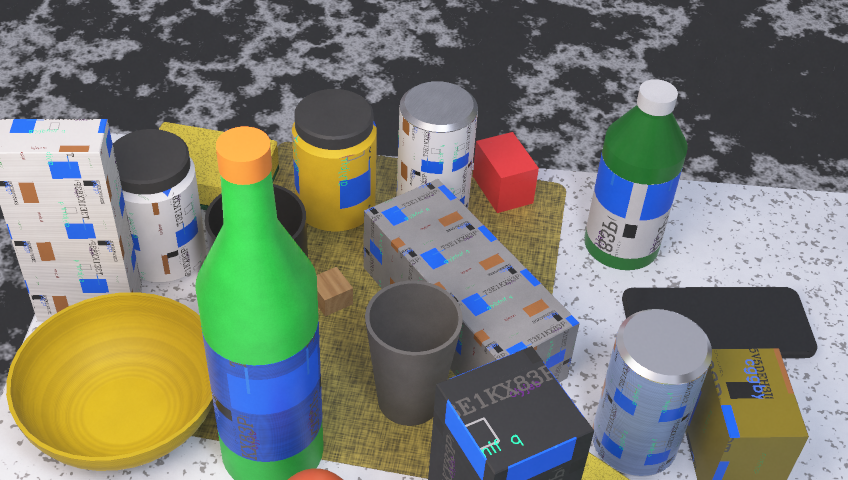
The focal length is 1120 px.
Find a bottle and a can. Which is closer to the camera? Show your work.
Bottle: at (637, 181), depth ≈ 90.5 cm
Can: at (650, 391), depth ≈ 75.6 cm
Compare the depths: 75.6 < 90.5
Answer: can
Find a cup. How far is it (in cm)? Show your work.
Location: (411, 329)
Opposite edges: (408, 281), (429, 419)
Size in pixels = sqrt((429 - 408)^2 + (419 - 281)^2) = 140 px
True size ≈ 11.0 cm
Distance = focal length * true size / size in pixels = 1120 * 11.0 / 140 = 88.0 cm
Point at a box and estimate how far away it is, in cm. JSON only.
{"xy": [471, 275], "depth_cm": 87.1}
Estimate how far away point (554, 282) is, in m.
0.966
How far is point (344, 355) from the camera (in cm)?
90.0
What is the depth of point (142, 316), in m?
0.876
